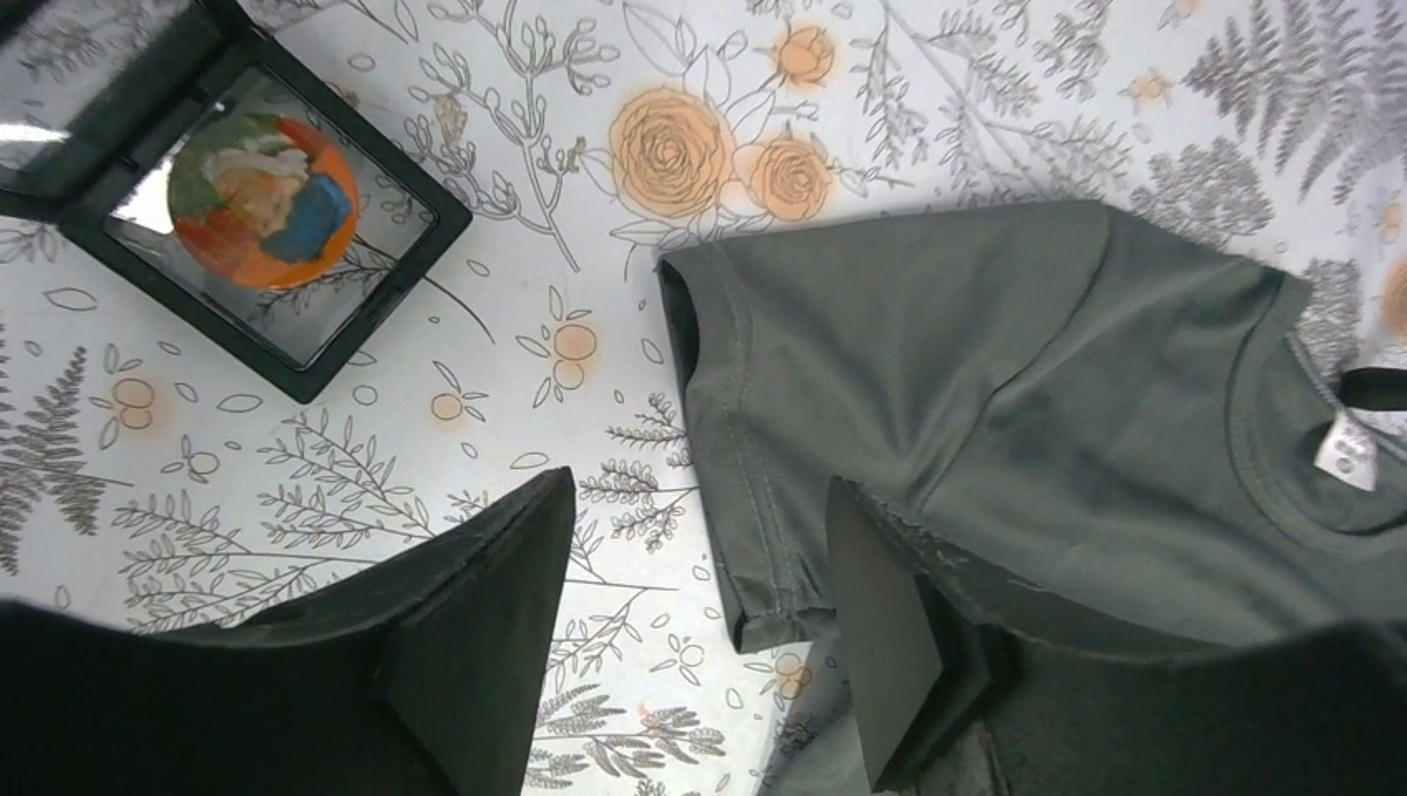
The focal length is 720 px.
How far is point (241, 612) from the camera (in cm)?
20.1
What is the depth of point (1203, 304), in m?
0.290
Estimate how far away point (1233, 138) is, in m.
0.286
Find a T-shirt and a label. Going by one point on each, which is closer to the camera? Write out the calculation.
T-shirt: pixel (1022, 364), depth ≈ 26.5 cm
Label: pixel (1346, 460), depth ≈ 32.5 cm
Depths: 26.5 < 32.5
Closer: T-shirt
